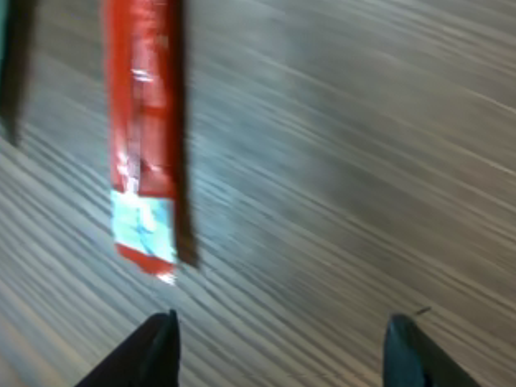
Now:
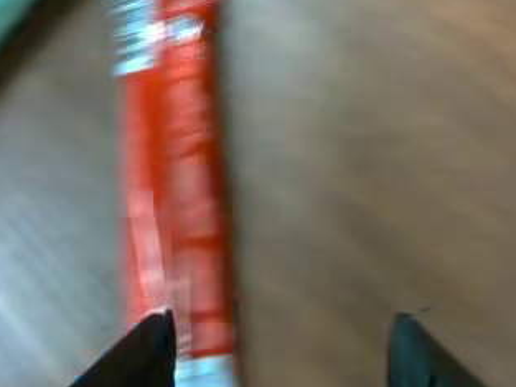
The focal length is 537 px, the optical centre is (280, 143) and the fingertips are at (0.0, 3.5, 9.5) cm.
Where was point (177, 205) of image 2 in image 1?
[135, 82]
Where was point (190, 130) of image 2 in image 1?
[146, 17]
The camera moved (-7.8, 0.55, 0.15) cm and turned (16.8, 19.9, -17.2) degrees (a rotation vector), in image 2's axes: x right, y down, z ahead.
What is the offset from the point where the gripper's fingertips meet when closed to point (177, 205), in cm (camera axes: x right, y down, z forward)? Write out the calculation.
In image 1: (135, 82)
Lens distortion: small
Corrected for the turn = (135, 82) rotated by (-16.8, -19.9, 17.2) degrees = (-88, 164)
Parallax in x = -88 - 177 = -265 px
Pixels from centre = -88 - 280 = -368 px
Depth = (focal length * move right - pixels from centre * move ahead) / parallax = (537 * (-7.8) - (-368) * 0.15) / (-265) = (-4188.6 - (-55.2)) / (-265) = -4133.4 / (-265) = 15.6 cm
Right of the camera = (x - centre x) * depth / focal length = (177 - 280) * 15.6 / 537 = -3.0 cm
Down from the camera = (y - centre y) * depth / focal length = (205 - 143) * 15.6 / 537 = 1.8 cm
From the fingertips = (right, down, depth) - fingertips = (-3.0, 1.8, 15.6) - (0.0, 3.5, 9.5) = (-3.0, -1.7, 6.1) cm
Would closing now pinch that exact spot? no
